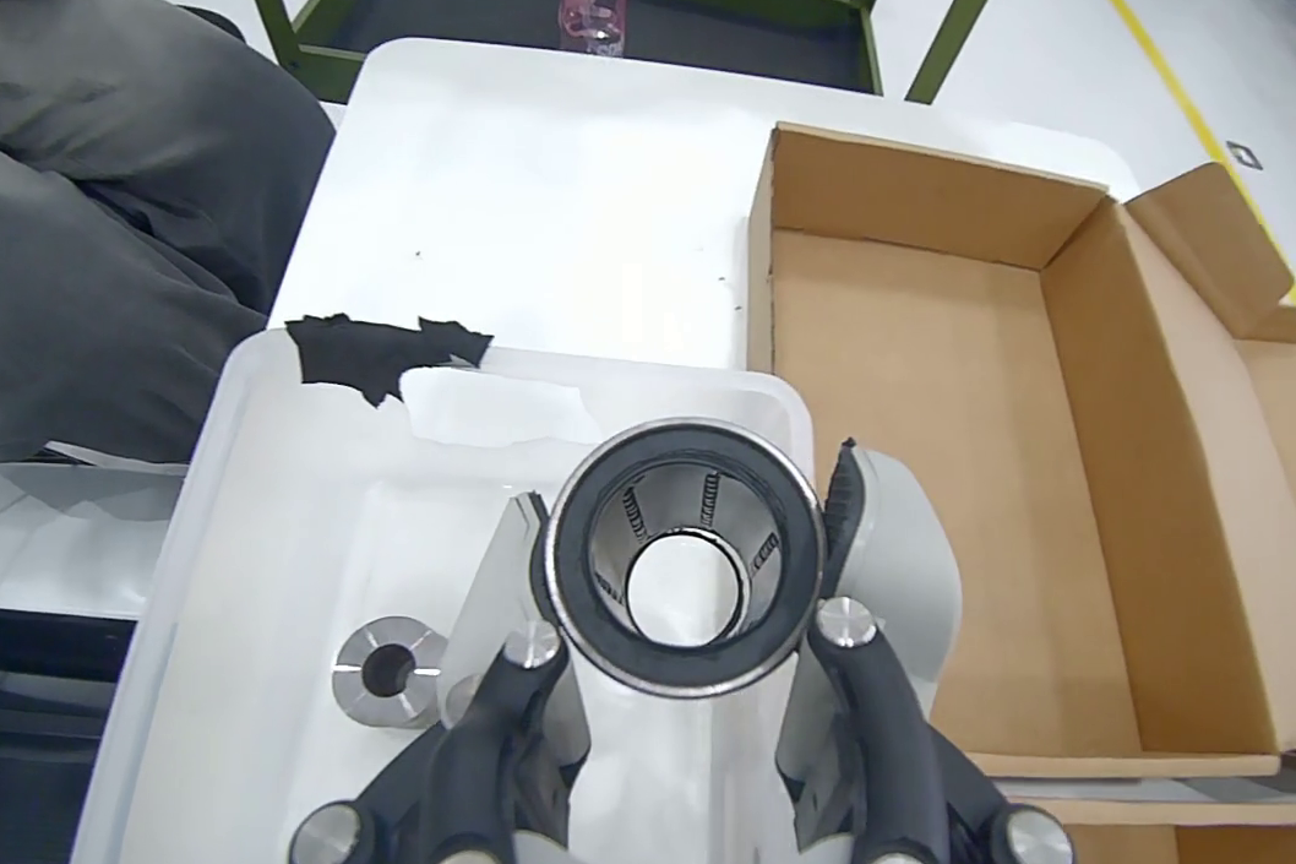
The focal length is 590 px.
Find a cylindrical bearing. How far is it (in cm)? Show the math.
Location: (390, 664)
Edges: (379, 725), (395, 616)
Apparent span = sqrt((395 - 379)^2 + (725 - 616)^2) = 110 px
True span ≈ 3.7 cm
Depth = focal length * true span / apparent span = 590 * 3.7 / 110 = 19.8 cm
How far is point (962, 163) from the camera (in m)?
0.332
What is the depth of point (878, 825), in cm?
6.4
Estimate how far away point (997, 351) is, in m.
0.366
